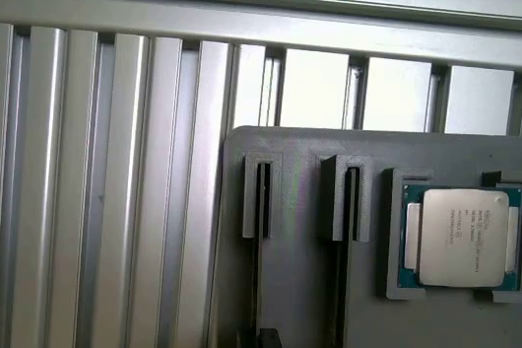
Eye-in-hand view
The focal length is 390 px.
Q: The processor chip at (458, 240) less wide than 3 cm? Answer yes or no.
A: No
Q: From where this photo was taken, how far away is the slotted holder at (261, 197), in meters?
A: About 0.163 m
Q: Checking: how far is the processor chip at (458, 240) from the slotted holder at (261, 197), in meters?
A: About 0.089 m
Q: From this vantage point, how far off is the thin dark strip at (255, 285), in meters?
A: About 0.174 m
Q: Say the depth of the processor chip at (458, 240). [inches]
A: About 6.6 in
